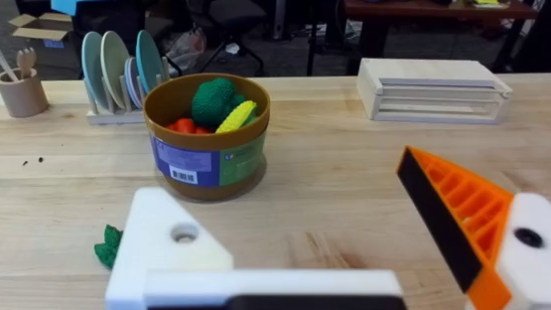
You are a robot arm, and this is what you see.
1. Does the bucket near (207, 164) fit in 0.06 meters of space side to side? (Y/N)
N
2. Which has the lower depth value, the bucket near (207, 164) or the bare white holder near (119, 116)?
The bucket
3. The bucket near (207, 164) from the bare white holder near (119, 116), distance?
Around 23.0 centimeters
